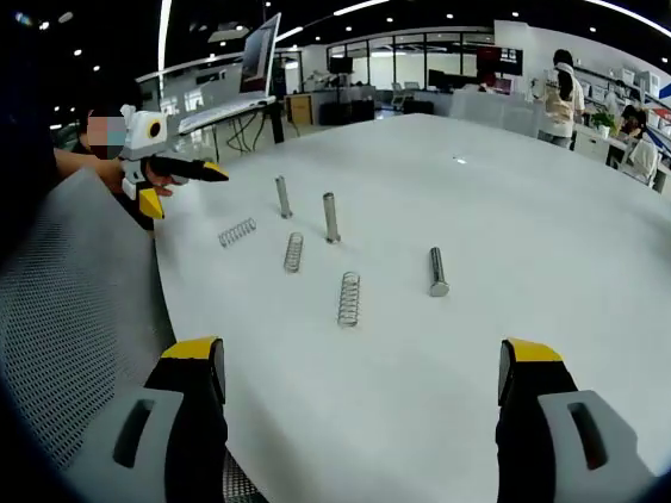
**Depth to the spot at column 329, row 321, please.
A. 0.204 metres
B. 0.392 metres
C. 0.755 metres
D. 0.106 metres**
A. 0.204 metres

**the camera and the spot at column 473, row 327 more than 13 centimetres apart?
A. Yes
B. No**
A. Yes

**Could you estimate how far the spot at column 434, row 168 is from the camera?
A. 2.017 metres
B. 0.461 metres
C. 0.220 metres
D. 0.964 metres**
B. 0.461 metres

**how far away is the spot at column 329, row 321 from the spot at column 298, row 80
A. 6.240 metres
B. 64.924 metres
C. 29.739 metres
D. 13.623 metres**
A. 6.240 metres

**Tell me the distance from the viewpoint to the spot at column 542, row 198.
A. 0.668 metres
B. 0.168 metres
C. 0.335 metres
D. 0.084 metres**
C. 0.335 metres

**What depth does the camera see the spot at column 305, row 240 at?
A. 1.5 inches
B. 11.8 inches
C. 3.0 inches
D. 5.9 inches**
B. 11.8 inches

